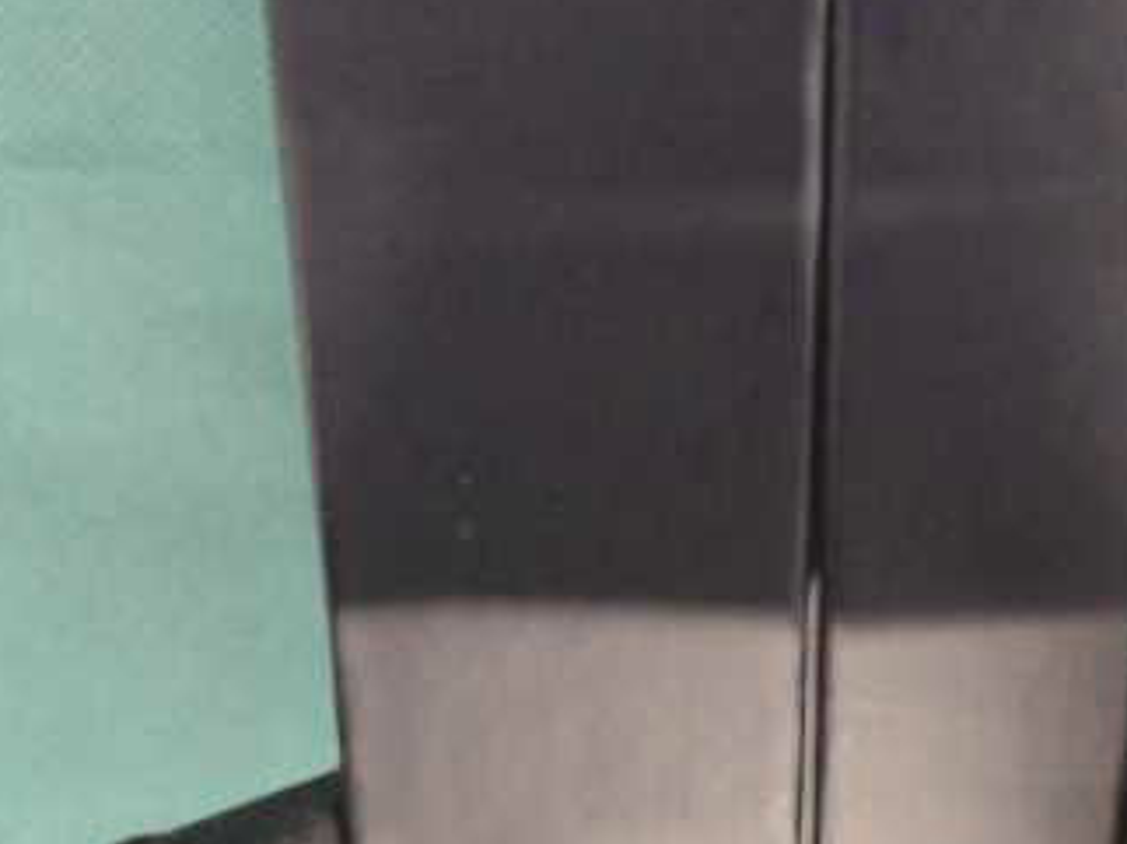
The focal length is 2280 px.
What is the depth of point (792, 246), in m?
0.123
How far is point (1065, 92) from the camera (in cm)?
11.9
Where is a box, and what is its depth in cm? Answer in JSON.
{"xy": [554, 68], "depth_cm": 11.8}
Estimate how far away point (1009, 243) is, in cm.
12.3
